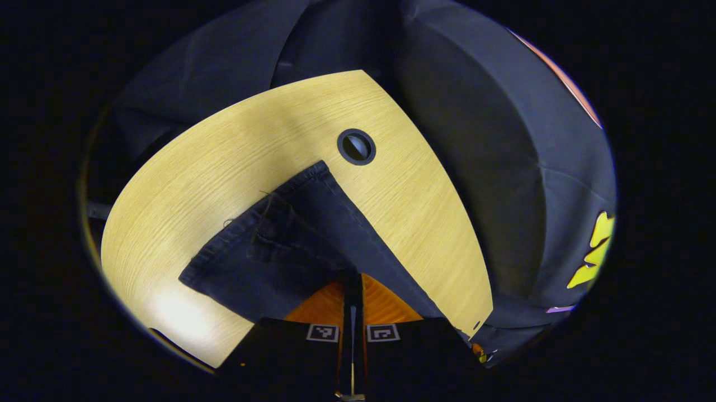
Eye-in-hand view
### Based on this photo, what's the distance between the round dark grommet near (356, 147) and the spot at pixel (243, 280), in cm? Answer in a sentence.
The straight-line distance between the round dark grommet near (356, 147) and the spot at pixel (243, 280) is 20.8 cm.

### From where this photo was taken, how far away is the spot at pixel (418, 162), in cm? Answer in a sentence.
Relative to the camera, the spot at pixel (418, 162) sits at a depth of 27.1 cm.

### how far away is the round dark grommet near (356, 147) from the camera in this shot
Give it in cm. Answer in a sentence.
The distance from the camera to the round dark grommet near (356, 147) is 21.4 cm.

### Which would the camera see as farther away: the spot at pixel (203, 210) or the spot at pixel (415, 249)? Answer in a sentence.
Checking the spot at pixel (203, 210) against the spot at pixel (415, 249), the farther from the camera turns out to be the spot at pixel (415, 249).

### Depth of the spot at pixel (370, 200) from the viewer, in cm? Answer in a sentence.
The camera sees the spot at pixel (370, 200) at a depth of 21.3 cm.

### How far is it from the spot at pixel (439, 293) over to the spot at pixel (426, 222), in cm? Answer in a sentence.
Taking depth into account, the spot at pixel (439, 293) and the spot at pixel (426, 222) are 15.5 cm apart.

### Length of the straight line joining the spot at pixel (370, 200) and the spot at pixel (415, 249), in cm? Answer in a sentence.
The real-world distance between the spot at pixel (370, 200) and the spot at pixel (415, 249) is approximately 10.7 cm.

